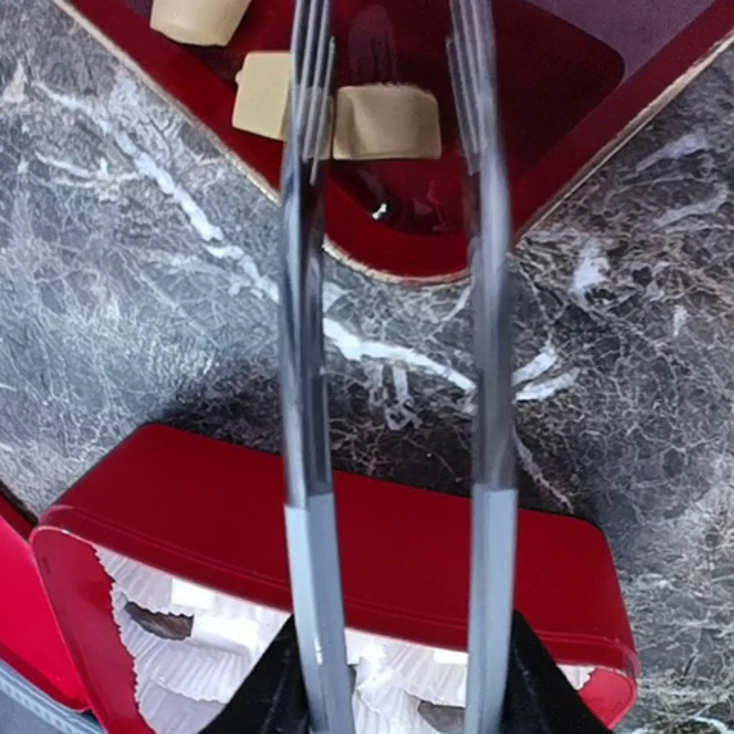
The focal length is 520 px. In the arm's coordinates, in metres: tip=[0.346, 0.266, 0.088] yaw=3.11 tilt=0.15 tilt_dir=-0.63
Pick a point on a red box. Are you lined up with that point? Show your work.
Red box: pixel (389, 552)
Where the gripper would land: (433, 453)
Error right in the picture ≈ -0.010 m
Error up in the picture ≈ -0.013 m
Picture right, in the arm's axes = (cos(yaw), sin(yaw)) = (cos(3.11), sin(3.11)) = (-1.000, 0.032)
Picture up, in the arm's axes = (-sin(yaw), cos(yaw)) = (-0.032, -1.000)
Move = error right × picture right + error up × picture up = -0.010 × (-1.000, 0.032) + (-0.013) × (-0.032, -1.000) = (0.010, 0.013) m
Target = tip + move = (0.346, 0.266) + (0.010, 0.013) = (0.356, 0.279) m
Distance to move = √(0.010² + 0.013²) = 0.016 m
Lined up (within 0.02 m)? 0.016 < 0.02, so yes
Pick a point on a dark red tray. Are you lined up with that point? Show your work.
Dark red tray: pixel (571, 92)
Where the gripper would land: (433, 453)
Error right in the picture ≈ 0.034 m
Error up in the picture ≈ 0.106 m
Picture right, in the arm's axes = (cos(yaw), sin(yaw)) = (cos(3.11), sin(3.11)) = (-1.000, 0.032)
Picture up, in the arm's axes = (-sin(yaw), cos(yaw)) = (-0.032, -1.000)
Move = error right × picture right + error up × picture up = 0.034 × (-1.000, 0.032) + 0.106 × (-0.032, -1.000) = (-0.037, -0.105) m
Target = tip + move = (0.346, 0.266) + (-0.037, -0.105) = (0.309, 0.161) m
Distance to move = √((-0.037)² + (-0.105)²) = 0.111 m
Lined up (within 0.02 m)? 0.111 ≥ 0.02, so no
